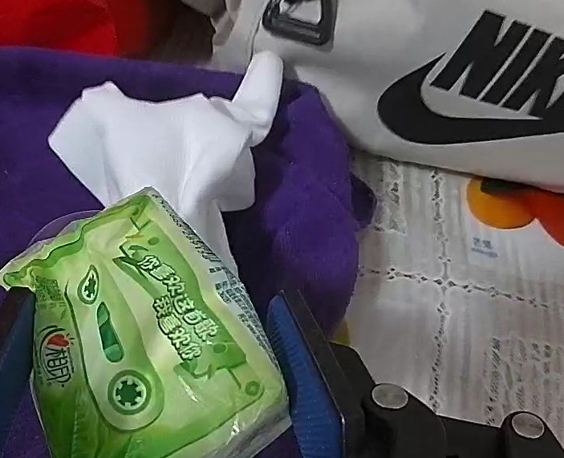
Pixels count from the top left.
### distance from the crumpled white glove near (169, 141) to the green tissue pack near (153, 350)? Answer in metres. A rough figure will do. Tell me briefly.
Roughly 0.10 m.

### What's the distance to pixel (71, 454) from the camera position? Answer in metres. A rough figure will do. Tell me briefly.
Approximately 0.09 m.

### Need to know the nearer one: the green tissue pack near (153, 350) or pixel (352, 248). Tell me briefly.
The green tissue pack near (153, 350) is the nearer one.

### How far is the crumpled white glove near (169, 141) from me, looking through this camera? Answer in metres. A rough figure will do. Tell me briefly.
Somewhere near 0.18 m.

### Which is at less depth: the fruit-print tablecloth near (546, 350) or pixel (416, 169)? Tell me briefly.
The fruit-print tablecloth near (546, 350), I think.

### What's the distance to pixel (479, 192) from the camera position? Answer in metres. A rough figure will do. Tell me briefly.
Somewhere near 0.26 m.

### Straight-line distance, the fruit-print tablecloth near (546, 350) to pixel (447, 317)? Answer in metres. A rough figure will do. Tell me briefly.
Roughly 0.06 m in a straight line.

